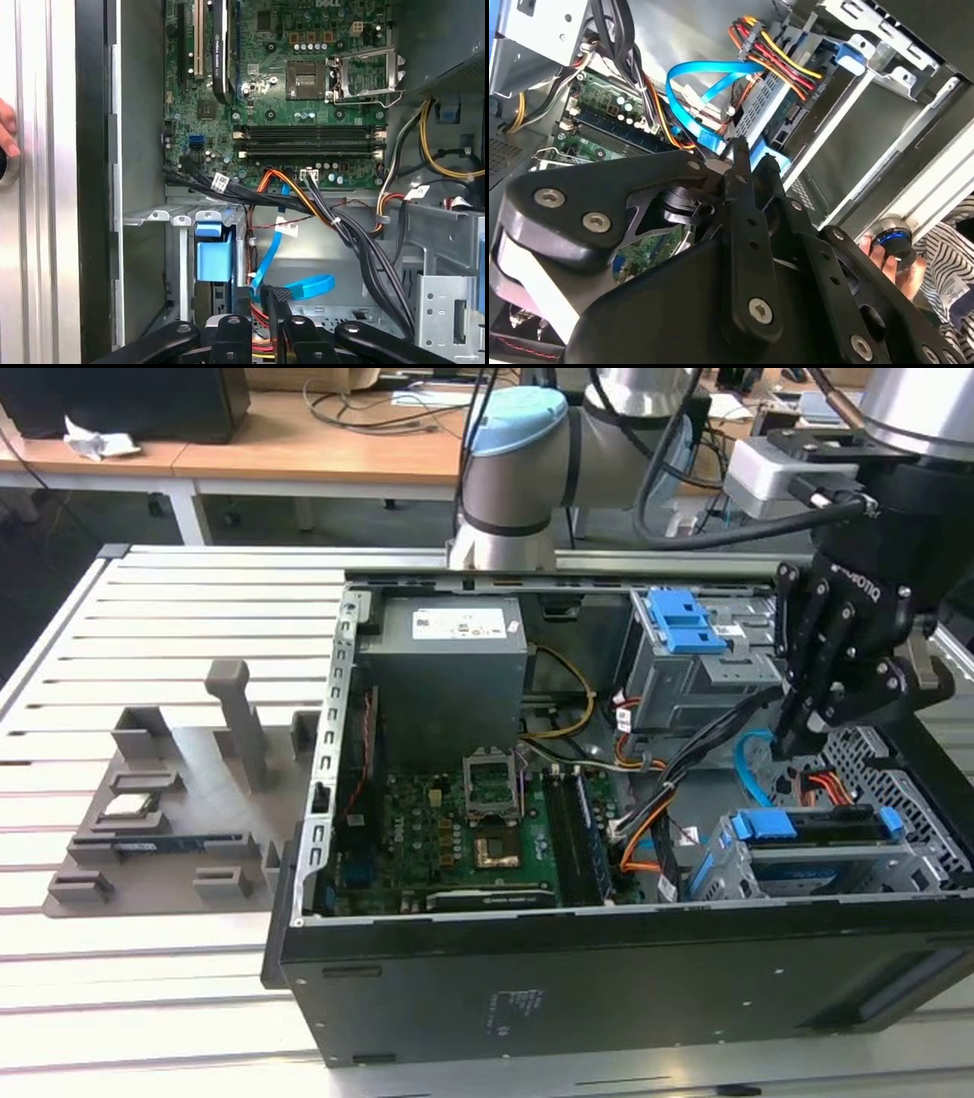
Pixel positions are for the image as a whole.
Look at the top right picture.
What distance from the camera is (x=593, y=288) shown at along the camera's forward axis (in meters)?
0.07

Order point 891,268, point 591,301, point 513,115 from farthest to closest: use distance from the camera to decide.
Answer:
point 891,268 → point 513,115 → point 591,301

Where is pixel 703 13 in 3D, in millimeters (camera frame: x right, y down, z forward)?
(-26, -163, 291)

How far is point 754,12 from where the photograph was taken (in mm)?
294

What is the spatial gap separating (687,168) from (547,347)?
29.4cm

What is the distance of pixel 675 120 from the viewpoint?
0.28 m

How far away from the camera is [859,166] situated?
24.0 centimetres

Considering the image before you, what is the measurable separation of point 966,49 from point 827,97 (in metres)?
0.07

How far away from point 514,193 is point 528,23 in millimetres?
124

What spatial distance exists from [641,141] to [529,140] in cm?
11.8

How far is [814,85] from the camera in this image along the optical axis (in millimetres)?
176

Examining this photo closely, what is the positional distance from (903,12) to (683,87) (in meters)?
0.22

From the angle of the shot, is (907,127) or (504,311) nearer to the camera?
(907,127)

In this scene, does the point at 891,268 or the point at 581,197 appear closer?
the point at 581,197

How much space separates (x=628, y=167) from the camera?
0.09m

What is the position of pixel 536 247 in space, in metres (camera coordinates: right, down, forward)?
(-0.042, 0.015, 0.065)

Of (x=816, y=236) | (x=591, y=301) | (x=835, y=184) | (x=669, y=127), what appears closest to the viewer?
(x=591, y=301)

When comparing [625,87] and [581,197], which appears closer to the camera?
[581,197]

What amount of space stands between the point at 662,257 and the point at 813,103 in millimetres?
261

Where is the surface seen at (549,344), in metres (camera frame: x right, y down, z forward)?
(-0.175, 0.158, 0.287)

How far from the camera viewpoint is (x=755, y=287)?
68mm

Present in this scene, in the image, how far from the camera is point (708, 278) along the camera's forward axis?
0.244 ft

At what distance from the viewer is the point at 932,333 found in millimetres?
85
